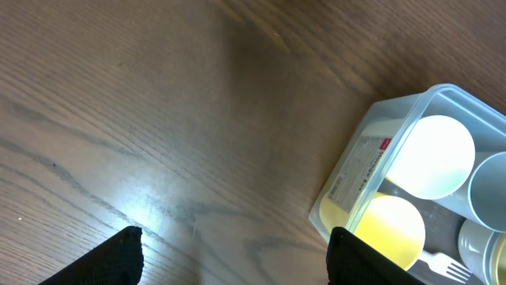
**Question:** Please say distance from gripper finger tip until the container @ (356, 180). Answer in metres. Leave out the unit.
**Answer:** 0.207

**Question:** Side offset from my fingertips to the white cup @ (476, 202) in metres?
**Answer:** right by 0.232

**Question:** How far off is the white cup @ (476, 202) from whoever took this picture in metres? Leave out the unit.
**Answer:** 0.262

